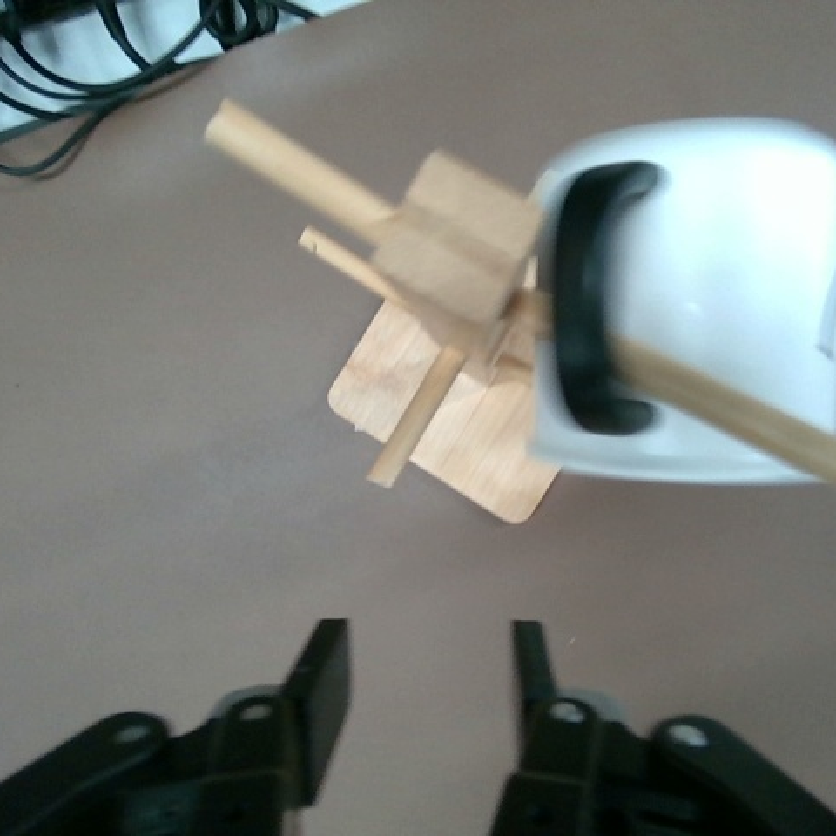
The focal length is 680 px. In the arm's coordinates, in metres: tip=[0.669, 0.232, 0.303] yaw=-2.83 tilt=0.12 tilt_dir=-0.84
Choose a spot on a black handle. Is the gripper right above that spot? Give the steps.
Black handle: pixel (601, 190)
Spot straight below the gripper: (478, 523)
Offset right in the image ≈ 0.043 m
Offset up in the image ≈ 0.112 m
Image right, in the arm's axes = (cos(yaw), sin(yaw)) = (cos(-2.83), sin(-2.83)) = (-0.952, -0.307)
Image up, in the arm's axes = (-sin(yaw), cos(yaw)) = (0.307, -0.952)
Move = offset right × image right + offset up × image up = 0.043 × (-0.952, -0.307) + 0.112 × (0.307, -0.952) = (-0.007, -0.120) m
New position = tip + move = (0.669, 0.232) + (-0.007, -0.120) = (0.662, 0.112) m
Distance to move = √((-0.007)² + (-0.120)²) = 0.120 m
Lined up (within 0.02 m)? 0.120 ≥ 0.02, so no
